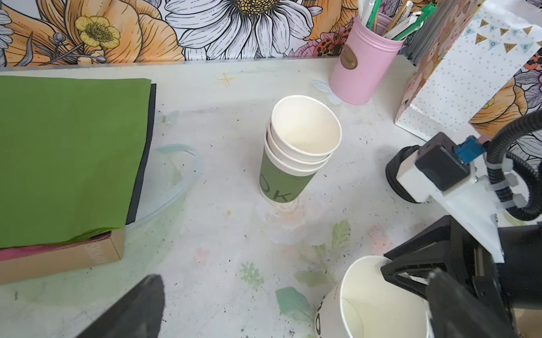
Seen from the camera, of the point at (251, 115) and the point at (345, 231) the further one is the point at (251, 115).
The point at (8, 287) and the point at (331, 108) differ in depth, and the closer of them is the point at (8, 287).
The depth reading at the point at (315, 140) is 13.3 in.
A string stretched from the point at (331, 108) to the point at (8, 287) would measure 20.3 in.
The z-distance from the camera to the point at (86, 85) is 14.7 in.
